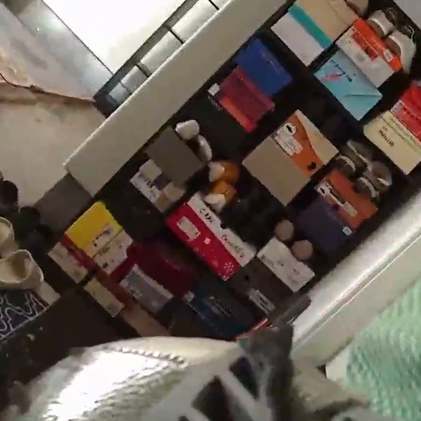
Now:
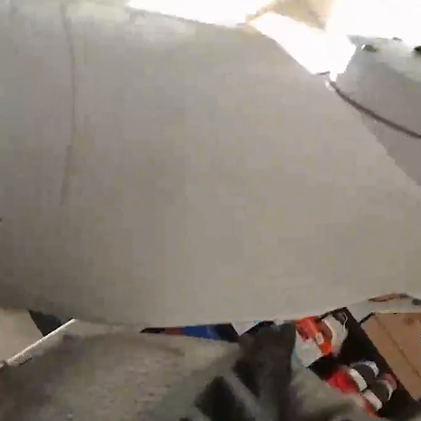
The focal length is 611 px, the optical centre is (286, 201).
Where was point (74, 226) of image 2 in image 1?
out of view
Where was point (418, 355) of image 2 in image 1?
out of view
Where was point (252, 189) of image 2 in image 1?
out of view
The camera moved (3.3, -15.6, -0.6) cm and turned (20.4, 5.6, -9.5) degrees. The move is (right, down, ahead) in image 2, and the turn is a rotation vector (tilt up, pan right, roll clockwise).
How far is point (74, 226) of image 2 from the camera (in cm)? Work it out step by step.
Match in image 1: out of view, so can't triangulate
Depth ≈ 15.1 cm
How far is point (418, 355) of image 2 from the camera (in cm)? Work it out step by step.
Match in image 1: out of view, so can't triangulate
Depth ≈ 193.2 cm
